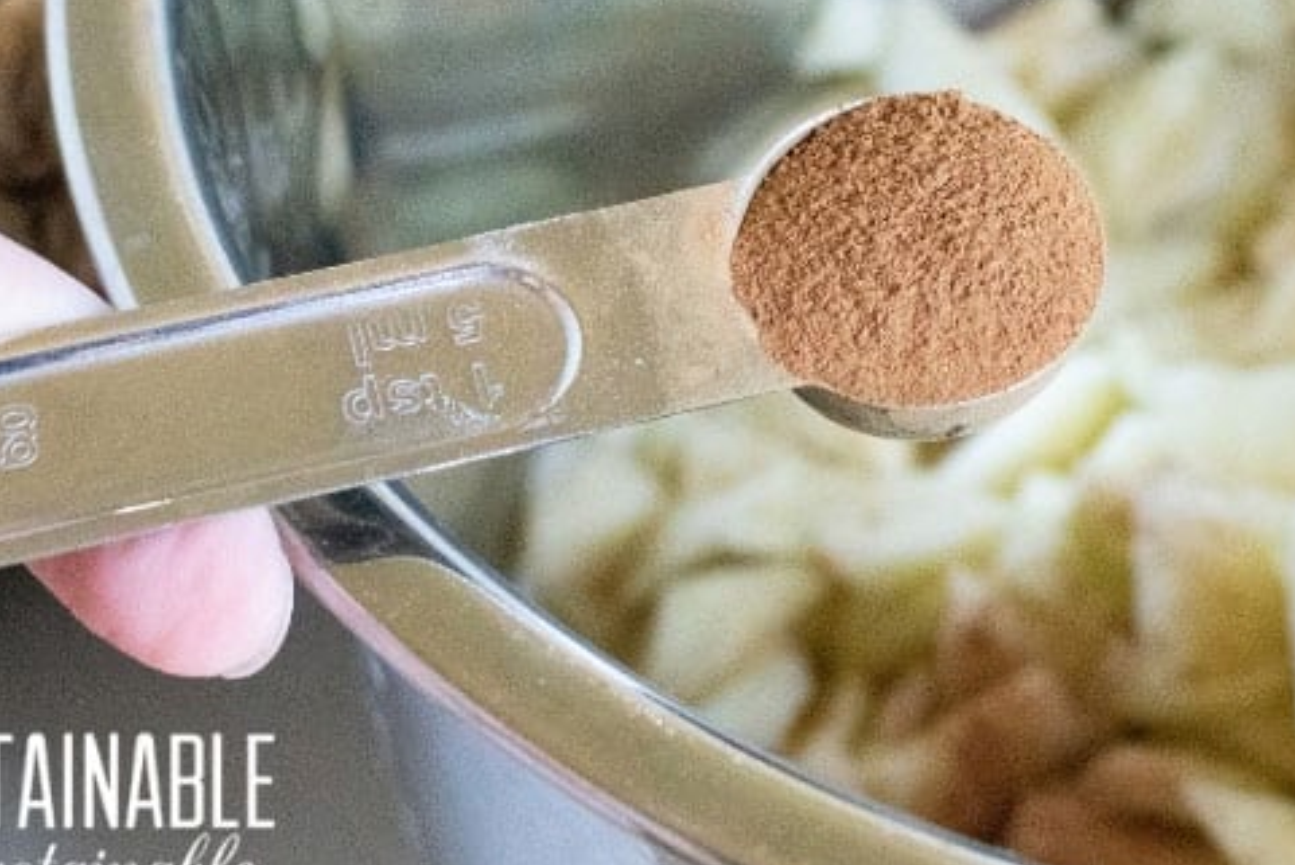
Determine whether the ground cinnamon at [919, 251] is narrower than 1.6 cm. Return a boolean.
false

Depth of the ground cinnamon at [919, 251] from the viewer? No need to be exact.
I'd say 23 cm.

